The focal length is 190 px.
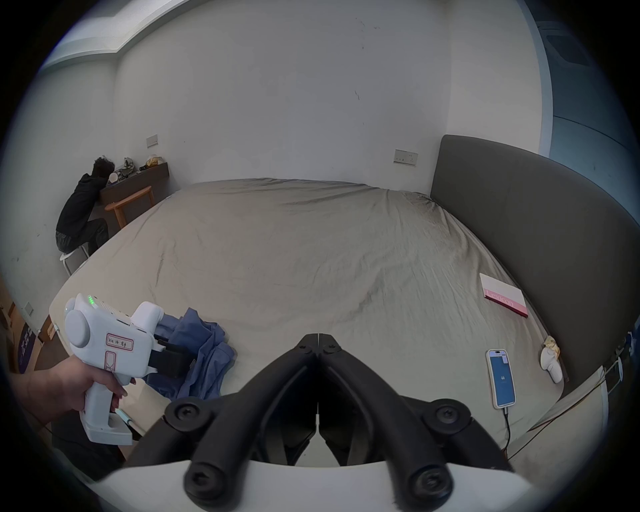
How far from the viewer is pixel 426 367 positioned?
0.983 feet

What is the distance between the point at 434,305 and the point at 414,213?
65.3cm

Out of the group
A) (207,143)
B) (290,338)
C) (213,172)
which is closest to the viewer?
(290,338)

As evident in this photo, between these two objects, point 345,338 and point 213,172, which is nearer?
point 345,338

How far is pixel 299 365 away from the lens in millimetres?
77

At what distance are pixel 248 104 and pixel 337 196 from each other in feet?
3.124

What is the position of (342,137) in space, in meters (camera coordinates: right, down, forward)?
(0.150, -0.817, 1.132)

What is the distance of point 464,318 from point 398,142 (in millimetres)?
1219

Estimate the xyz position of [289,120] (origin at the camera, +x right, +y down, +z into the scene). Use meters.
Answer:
(-0.214, -0.933, 1.074)

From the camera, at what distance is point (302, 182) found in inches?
49.29

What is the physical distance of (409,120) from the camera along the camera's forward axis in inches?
39.48

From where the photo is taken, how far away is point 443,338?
35.0 centimetres

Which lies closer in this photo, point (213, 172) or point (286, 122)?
point (286, 122)

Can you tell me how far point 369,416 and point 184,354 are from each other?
321 mm

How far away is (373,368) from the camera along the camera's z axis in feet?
1.007

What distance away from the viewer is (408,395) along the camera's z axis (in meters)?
0.258

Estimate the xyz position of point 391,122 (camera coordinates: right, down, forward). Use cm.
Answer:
(48.7, -92.2, 103.0)

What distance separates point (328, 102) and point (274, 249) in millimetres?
1096

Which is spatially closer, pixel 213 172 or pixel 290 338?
pixel 290 338

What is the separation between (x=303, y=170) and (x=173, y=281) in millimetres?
1137

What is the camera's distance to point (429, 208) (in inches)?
40.61

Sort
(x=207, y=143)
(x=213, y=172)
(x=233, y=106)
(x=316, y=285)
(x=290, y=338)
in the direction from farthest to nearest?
(x=213, y=172) → (x=207, y=143) → (x=233, y=106) → (x=316, y=285) → (x=290, y=338)

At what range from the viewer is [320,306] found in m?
0.424
